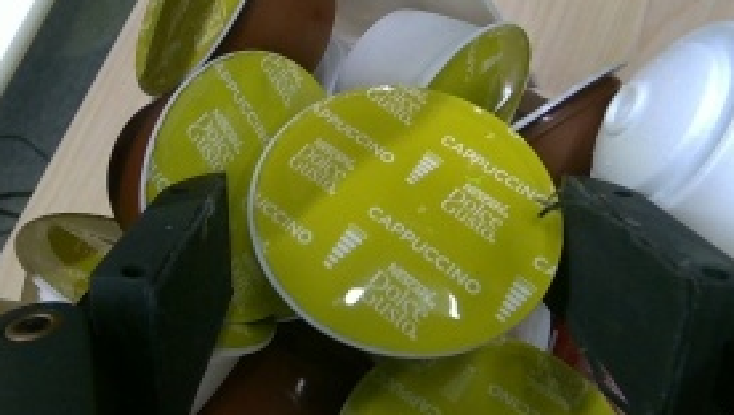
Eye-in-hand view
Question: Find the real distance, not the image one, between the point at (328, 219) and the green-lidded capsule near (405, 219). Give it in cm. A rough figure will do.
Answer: 1 cm.

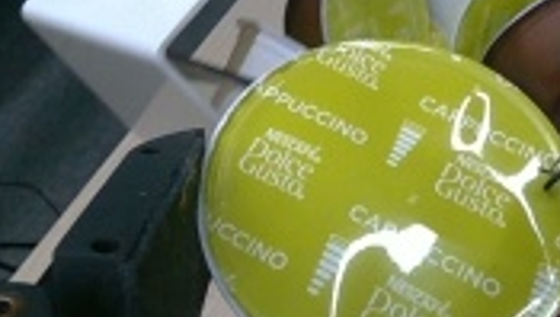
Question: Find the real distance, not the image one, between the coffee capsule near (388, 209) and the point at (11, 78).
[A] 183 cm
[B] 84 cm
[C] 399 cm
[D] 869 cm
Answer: A

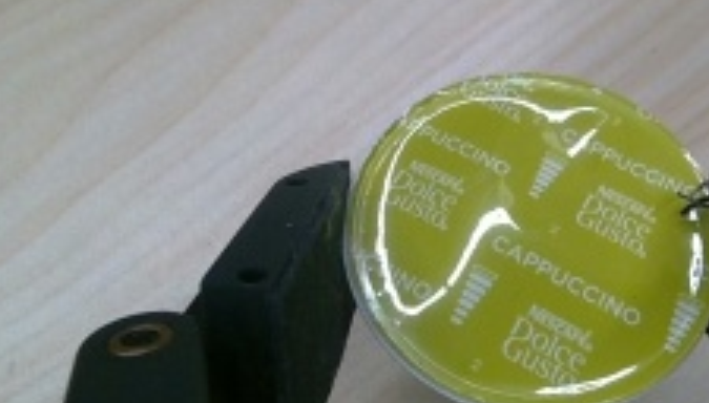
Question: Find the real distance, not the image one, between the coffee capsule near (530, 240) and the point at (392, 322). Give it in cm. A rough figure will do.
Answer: 2 cm.

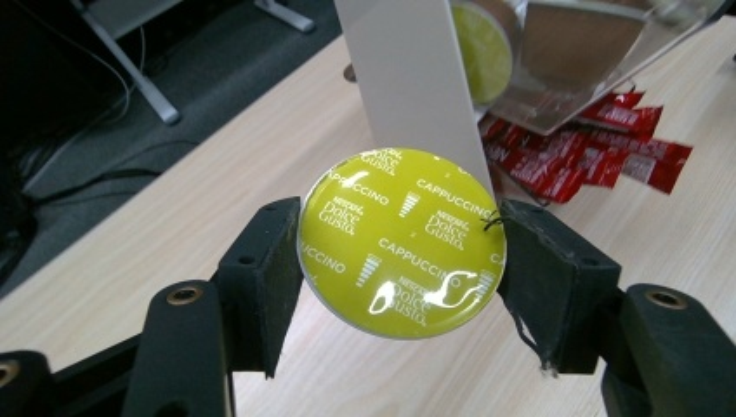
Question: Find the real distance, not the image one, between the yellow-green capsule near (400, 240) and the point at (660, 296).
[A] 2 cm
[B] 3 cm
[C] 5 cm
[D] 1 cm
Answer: C

